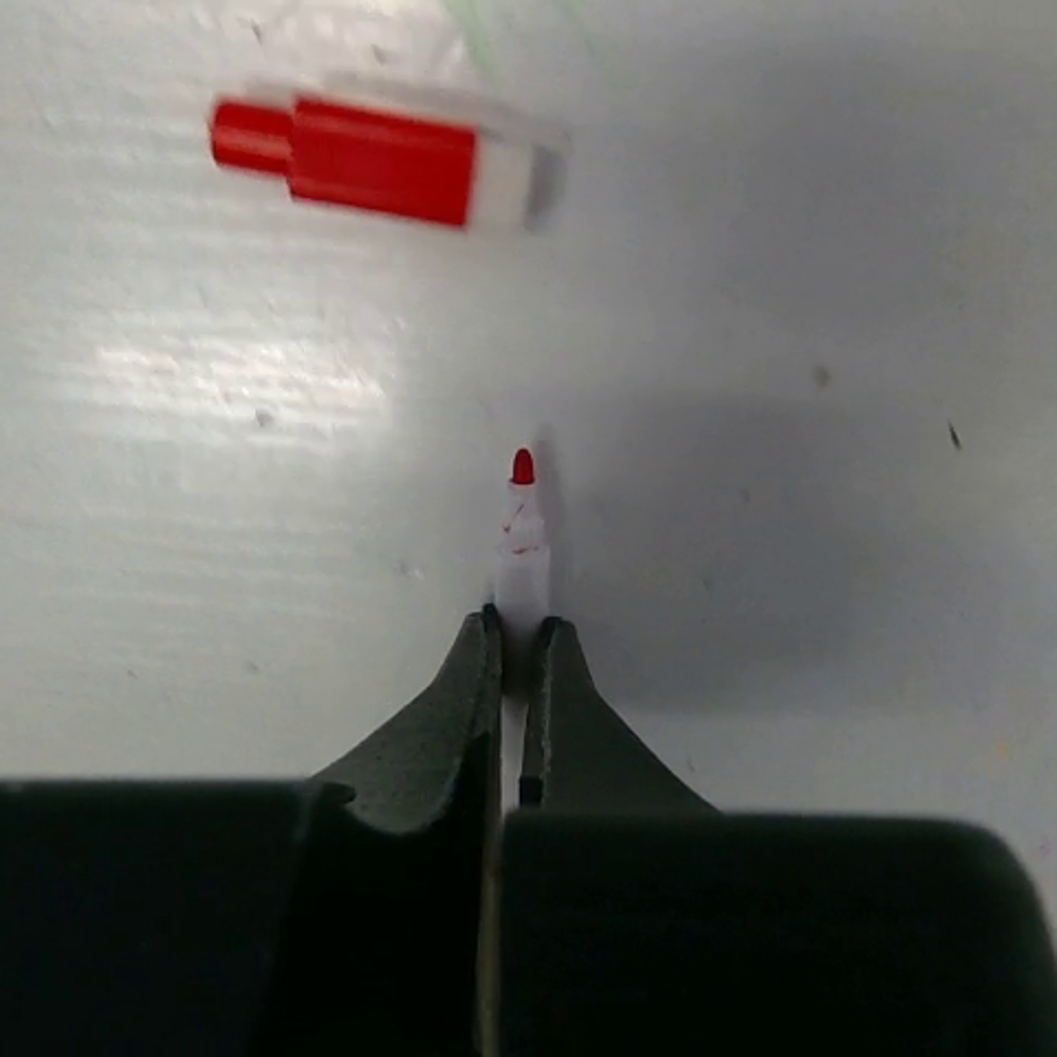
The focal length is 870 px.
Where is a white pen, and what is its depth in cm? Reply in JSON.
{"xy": [520, 556], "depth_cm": 14.7}
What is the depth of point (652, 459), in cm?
14.2
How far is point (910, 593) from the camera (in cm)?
15.6
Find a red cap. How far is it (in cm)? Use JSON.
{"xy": [344, 155], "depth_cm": 11.0}
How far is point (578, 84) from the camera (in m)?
0.117
